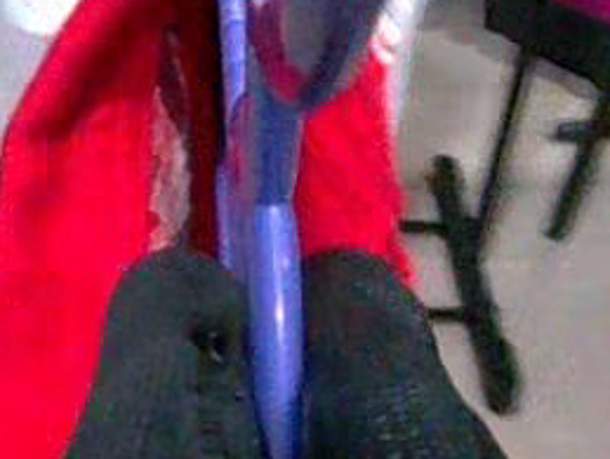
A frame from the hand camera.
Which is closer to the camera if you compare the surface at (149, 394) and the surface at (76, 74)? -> The surface at (149, 394)
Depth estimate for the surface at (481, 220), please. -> 1034 millimeters
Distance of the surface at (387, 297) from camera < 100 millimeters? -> Yes
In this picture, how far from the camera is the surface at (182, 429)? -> 64 millimeters
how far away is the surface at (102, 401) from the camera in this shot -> 69 millimeters
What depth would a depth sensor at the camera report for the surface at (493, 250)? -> 1131 millimeters
